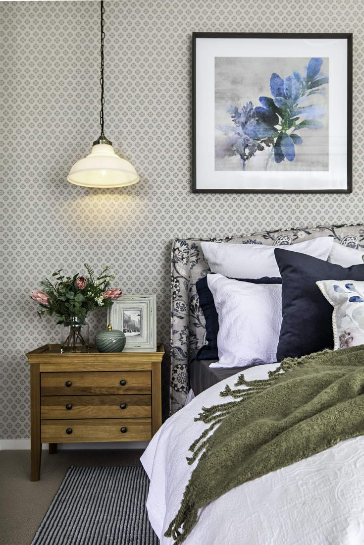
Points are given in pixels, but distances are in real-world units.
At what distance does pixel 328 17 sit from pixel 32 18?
1765 millimetres

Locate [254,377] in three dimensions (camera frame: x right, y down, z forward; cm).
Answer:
(22, 32, 132)

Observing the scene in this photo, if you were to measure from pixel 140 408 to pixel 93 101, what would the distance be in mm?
1775

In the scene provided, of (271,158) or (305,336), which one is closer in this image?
(305,336)

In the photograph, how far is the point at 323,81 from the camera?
260 centimetres

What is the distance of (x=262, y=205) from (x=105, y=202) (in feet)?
3.08

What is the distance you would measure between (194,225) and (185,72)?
0.91 m

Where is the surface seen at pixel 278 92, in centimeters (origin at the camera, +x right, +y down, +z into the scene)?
(57, -107, 260)

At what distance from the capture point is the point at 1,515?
1.82 metres

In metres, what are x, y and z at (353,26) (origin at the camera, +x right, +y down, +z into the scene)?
(1.03, -1.47, 2.61)

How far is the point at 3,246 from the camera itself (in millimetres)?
2596

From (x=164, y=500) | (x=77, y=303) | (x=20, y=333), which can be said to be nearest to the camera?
(x=164, y=500)

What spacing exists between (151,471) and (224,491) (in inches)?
24.9

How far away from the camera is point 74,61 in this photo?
2.59 m

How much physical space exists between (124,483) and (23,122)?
2079mm

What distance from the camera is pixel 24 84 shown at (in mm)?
2594

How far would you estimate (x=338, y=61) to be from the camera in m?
2.60

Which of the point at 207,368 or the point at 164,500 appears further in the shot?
the point at 207,368

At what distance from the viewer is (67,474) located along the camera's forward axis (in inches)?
86.3

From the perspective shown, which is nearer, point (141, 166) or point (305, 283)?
point (305, 283)

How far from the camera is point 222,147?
2598 millimetres

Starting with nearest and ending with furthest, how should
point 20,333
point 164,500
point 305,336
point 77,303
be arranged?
point 164,500 < point 305,336 < point 77,303 < point 20,333

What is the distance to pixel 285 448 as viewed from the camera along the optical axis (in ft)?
2.48
